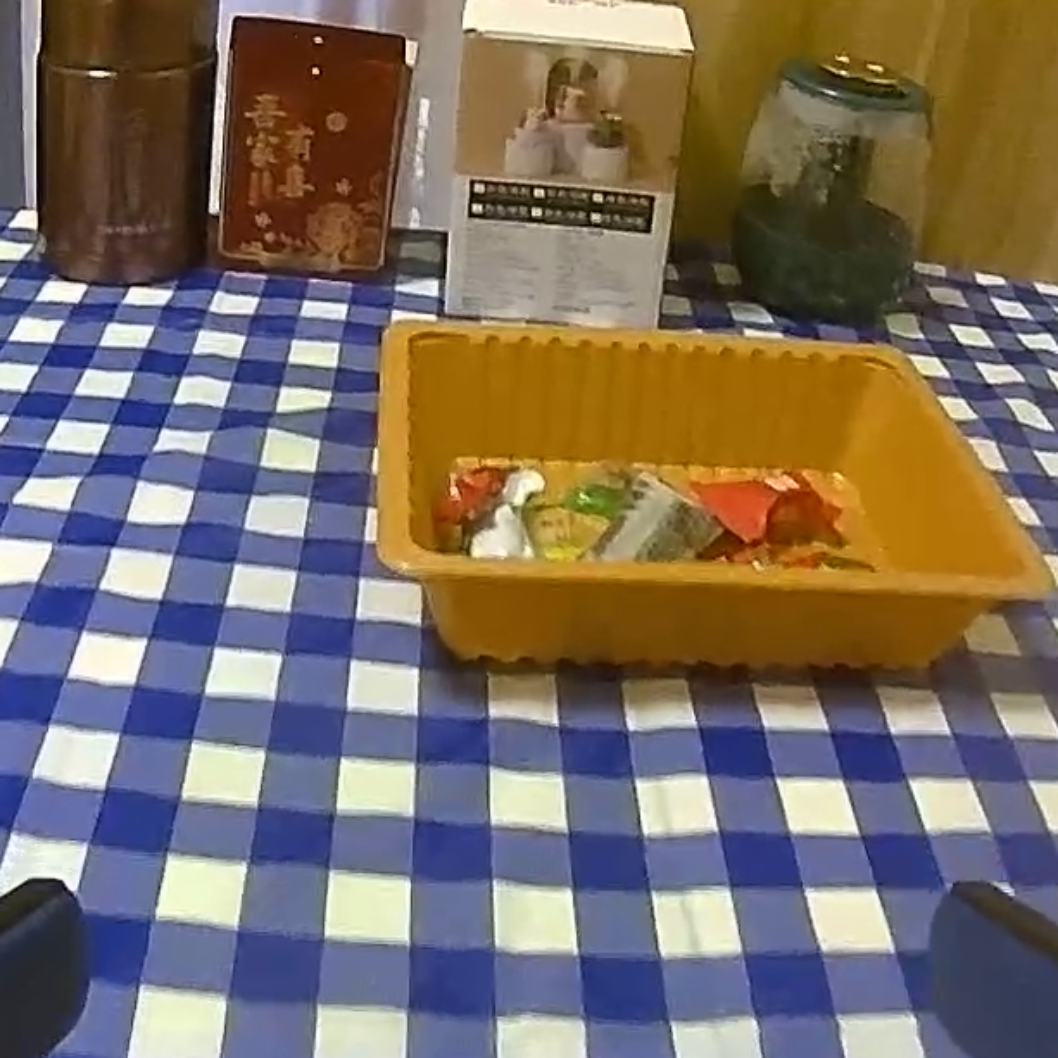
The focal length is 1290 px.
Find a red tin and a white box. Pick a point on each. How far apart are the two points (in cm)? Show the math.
Red tin: pixel (316, 142), depth: about 75.6 cm
White box: pixel (573, 151), depth: about 73.2 cm
Offset across the image: about 15.8 cm
Depth offset = 75.6 - 73.2 = 2.4 cm
Straight-line distance = sqrt(offset across the image^2 + depth offset^2) = sqrt(15.8^2 + 2.4^2) = 16.0 cm
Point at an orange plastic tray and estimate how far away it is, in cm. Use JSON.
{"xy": [960, 618], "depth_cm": 52.4}
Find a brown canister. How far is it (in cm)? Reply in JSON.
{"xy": [125, 114], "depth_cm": 71.8}
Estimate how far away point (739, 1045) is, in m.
0.387
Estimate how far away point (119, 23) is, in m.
0.691
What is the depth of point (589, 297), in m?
0.790
